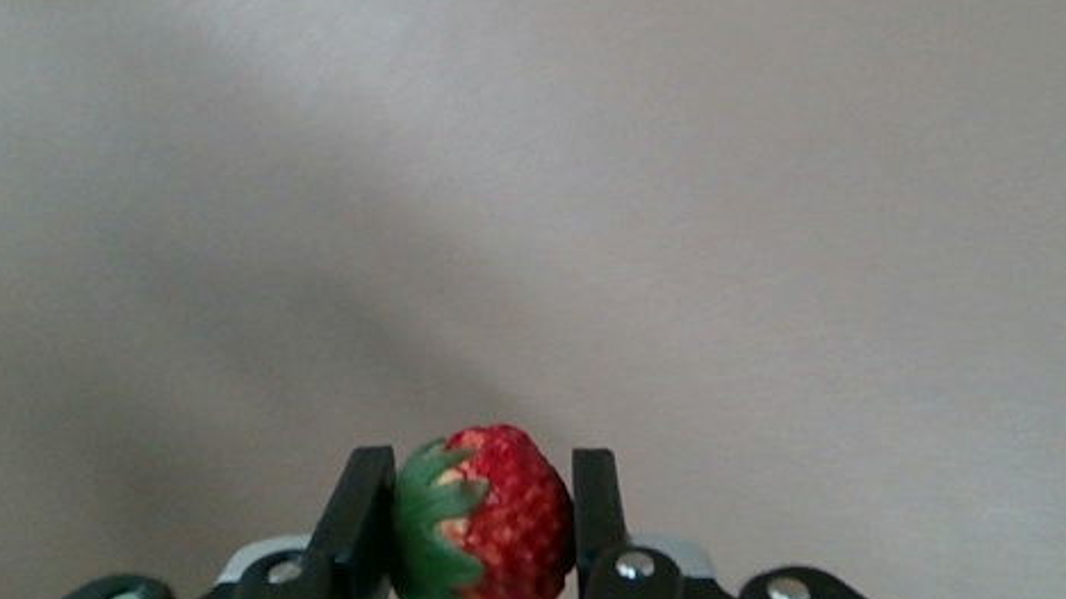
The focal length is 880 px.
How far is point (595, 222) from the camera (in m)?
0.27
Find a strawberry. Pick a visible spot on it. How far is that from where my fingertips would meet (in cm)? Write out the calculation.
Where the fingertips would meet: pixel (482, 500), depth ~ 16.4 cm
Strawberry: pixel (481, 529), depth ~ 13.1 cm
Ahead = object depth - fingertip depth = 13.1 - 16.4 = -3.3 cm
Right of the fingertips ~ 0.2 cm
Down from the fingertips ~ -0.7 cm
Straight-line distance = sqrt(ahead**2 + right**2 + down**2) = sqrt((-3.3)**2 + 0.2**2 + (-0.7)**2) = 3.4 cm
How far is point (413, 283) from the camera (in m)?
0.27
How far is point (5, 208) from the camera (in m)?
0.30
